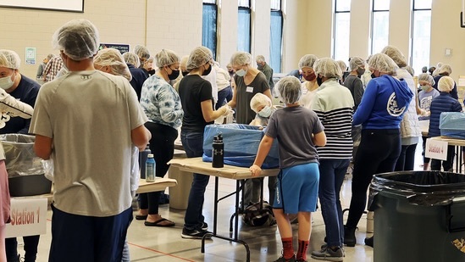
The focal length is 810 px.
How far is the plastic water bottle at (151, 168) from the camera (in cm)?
442.2
